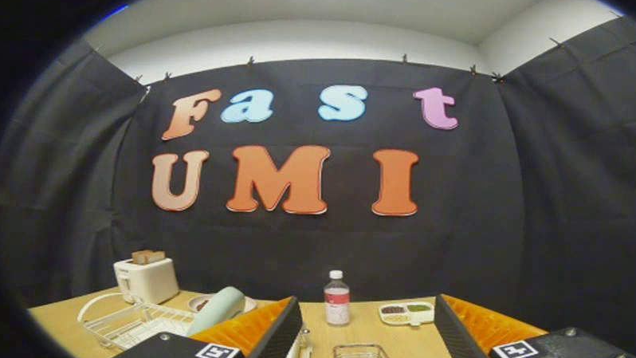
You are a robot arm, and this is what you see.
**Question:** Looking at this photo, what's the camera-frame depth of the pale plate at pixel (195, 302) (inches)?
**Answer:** Roughly 24.7in

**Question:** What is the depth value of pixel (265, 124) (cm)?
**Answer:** Roughly 98.1cm

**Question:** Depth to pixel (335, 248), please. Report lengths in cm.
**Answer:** Roughly 82.1cm

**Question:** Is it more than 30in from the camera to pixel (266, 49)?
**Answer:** Yes

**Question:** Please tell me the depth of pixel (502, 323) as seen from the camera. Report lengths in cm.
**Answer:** Roughly 7.5cm

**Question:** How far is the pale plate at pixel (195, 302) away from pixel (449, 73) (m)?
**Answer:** Roughly 1.418m

